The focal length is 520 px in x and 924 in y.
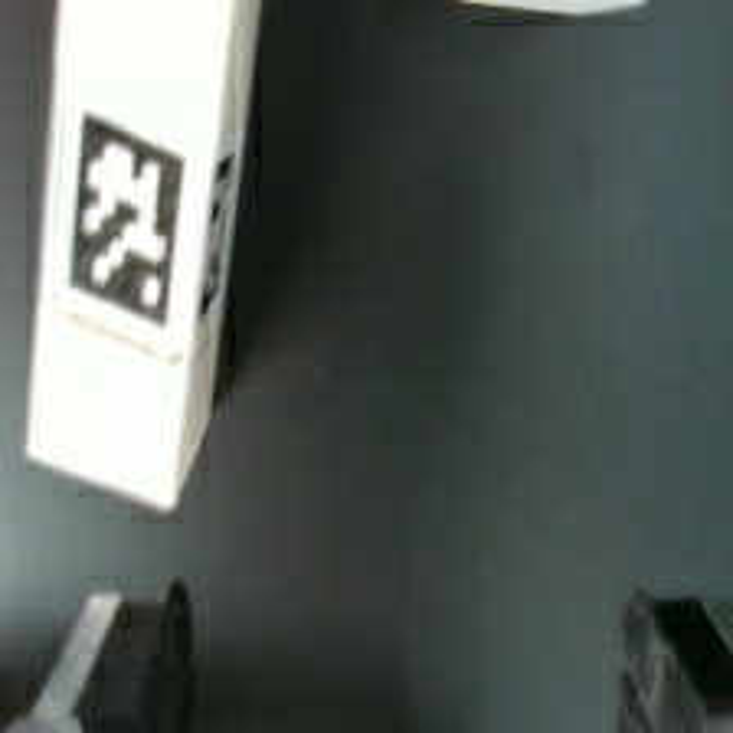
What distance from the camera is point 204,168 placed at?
0.101 metres

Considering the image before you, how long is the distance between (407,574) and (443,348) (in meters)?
0.040

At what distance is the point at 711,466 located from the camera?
15.1 cm

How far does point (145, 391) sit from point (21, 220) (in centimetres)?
5.2

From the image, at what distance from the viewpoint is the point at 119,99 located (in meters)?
0.098

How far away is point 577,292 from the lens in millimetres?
140

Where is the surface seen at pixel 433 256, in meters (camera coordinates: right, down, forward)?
(0.016, -0.015, 0.137)

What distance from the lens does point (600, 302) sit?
0.141 metres

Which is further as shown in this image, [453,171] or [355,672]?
[355,672]

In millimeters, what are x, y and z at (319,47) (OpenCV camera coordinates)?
(-13, -43, 126)

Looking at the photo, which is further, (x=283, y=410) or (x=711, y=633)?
(x=283, y=410)

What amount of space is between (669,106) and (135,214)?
12.8cm

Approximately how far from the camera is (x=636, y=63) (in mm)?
131

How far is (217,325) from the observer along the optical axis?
131 millimetres

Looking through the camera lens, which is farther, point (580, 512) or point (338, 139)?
point (580, 512)

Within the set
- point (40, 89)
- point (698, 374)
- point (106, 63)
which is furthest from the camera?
point (698, 374)

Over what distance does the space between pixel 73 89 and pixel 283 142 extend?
4.7 centimetres

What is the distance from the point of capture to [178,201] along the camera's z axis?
10.1cm

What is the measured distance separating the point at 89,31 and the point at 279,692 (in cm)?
11.0

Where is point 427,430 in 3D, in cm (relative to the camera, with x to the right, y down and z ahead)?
(1.5, 1.1, 14.4)

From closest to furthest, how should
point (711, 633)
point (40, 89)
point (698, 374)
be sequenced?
point (711, 633), point (40, 89), point (698, 374)

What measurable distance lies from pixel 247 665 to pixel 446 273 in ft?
0.284

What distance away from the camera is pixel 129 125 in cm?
9.9
